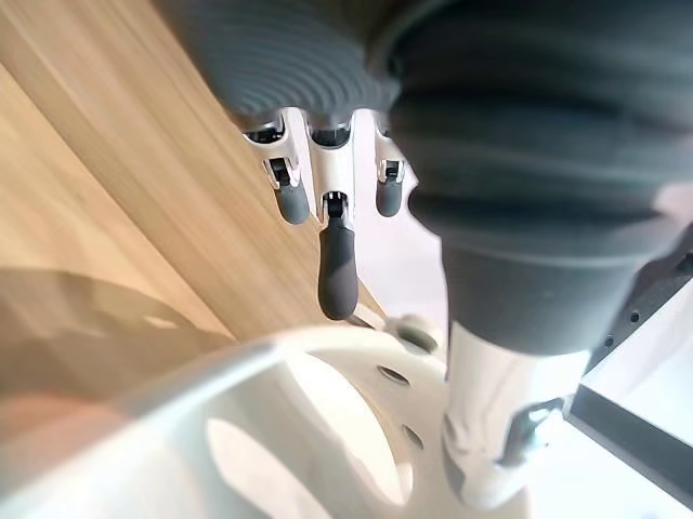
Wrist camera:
Tell me the distance from the viewpoint to the surface at [155, 434].
a) 39cm
b) 26cm
c) 17cm
d) 11cm
d
Tell which is farther away: the surface at [24, 234] or the surface at [287, 84].
a) the surface at [287, 84]
b) the surface at [24, 234]
b
How much greater is the camera distance to the surface at [349, 490] than to the surface at [56, 334]?
a) 6cm
b) 9cm
a
